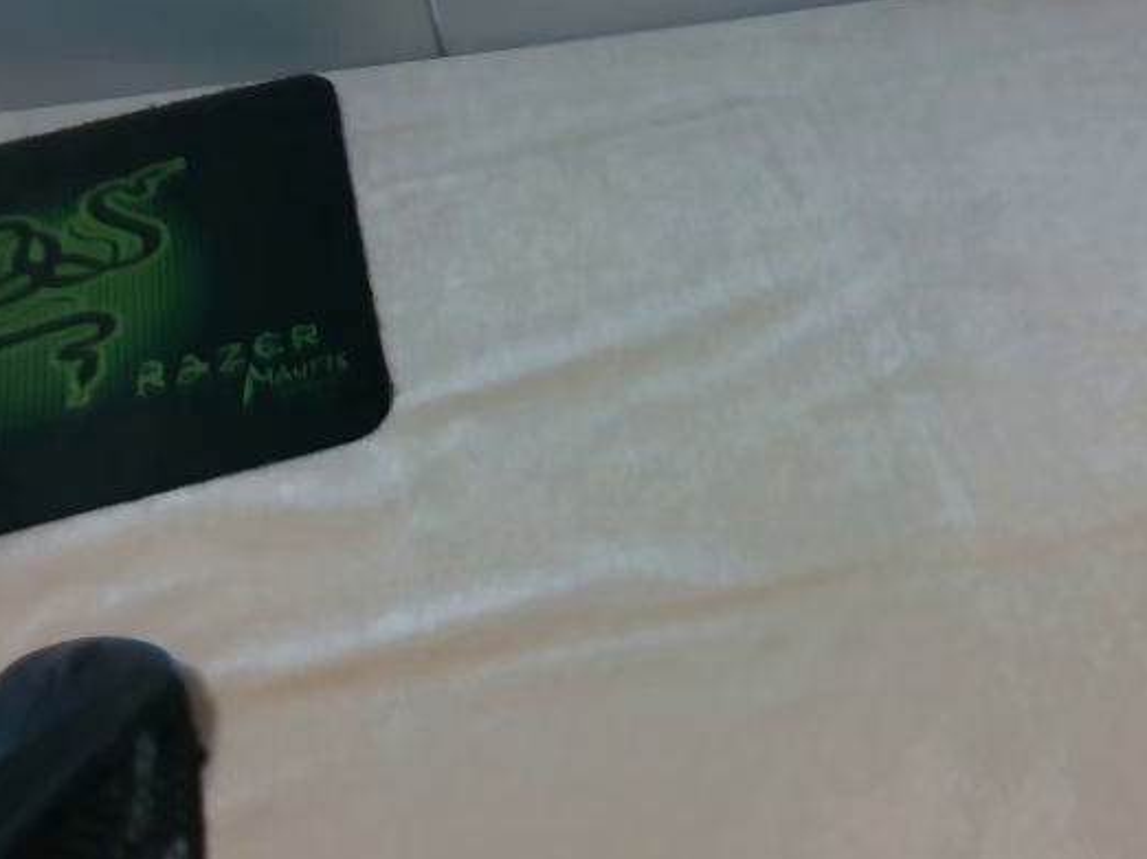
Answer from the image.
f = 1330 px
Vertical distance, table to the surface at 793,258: 0 millimeters
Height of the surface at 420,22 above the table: 19 millimeters
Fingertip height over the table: 256 millimeters
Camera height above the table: 365 millimeters
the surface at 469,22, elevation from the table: 16 millimeters
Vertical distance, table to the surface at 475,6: 24 millimeters
